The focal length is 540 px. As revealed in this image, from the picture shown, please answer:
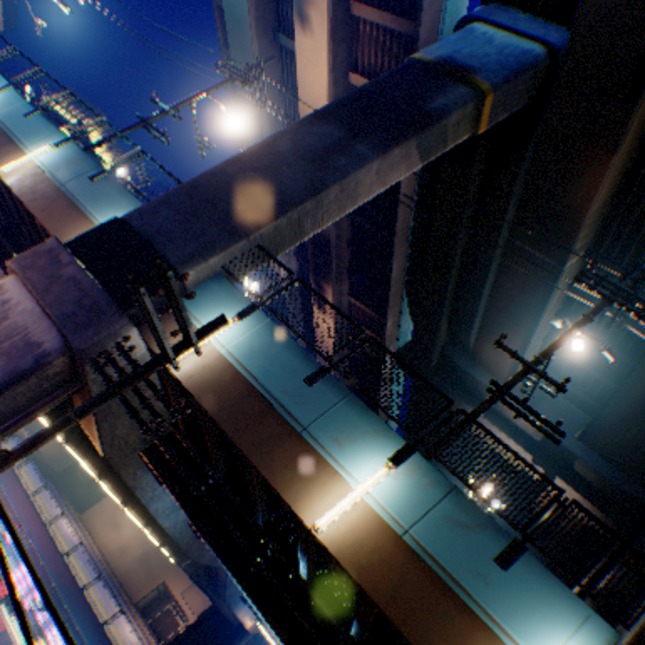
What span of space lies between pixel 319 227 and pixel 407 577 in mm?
9679

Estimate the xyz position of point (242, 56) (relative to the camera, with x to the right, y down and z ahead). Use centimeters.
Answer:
(-412, -1307, 2856)

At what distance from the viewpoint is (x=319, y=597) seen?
1129 centimetres

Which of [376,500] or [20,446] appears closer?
[20,446]

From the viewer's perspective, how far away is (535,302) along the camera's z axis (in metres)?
23.4

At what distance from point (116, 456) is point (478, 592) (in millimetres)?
9544

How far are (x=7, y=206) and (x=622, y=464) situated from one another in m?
27.7

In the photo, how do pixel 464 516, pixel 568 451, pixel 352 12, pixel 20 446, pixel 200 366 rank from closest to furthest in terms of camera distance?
pixel 20 446 < pixel 464 516 < pixel 200 366 < pixel 352 12 < pixel 568 451

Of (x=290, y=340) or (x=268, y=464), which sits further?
(x=290, y=340)

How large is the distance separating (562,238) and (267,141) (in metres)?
11.6

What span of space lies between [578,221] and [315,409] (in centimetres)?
1384

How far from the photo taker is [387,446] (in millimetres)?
10267

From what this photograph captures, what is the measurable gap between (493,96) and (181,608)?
46902 millimetres

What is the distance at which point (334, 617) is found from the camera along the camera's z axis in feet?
36.1

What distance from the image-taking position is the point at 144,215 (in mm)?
14154

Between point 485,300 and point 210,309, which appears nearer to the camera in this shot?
point 210,309

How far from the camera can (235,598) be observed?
87.4 feet

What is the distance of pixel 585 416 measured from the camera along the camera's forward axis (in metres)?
26.4

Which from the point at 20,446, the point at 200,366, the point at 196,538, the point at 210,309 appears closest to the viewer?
the point at 20,446

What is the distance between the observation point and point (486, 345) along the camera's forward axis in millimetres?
27308

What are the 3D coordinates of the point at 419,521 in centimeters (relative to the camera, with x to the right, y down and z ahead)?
(172, 357, 926)

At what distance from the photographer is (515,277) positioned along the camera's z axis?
23.6 metres

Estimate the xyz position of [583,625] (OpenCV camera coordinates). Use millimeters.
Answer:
(4091, 4777, 8108)
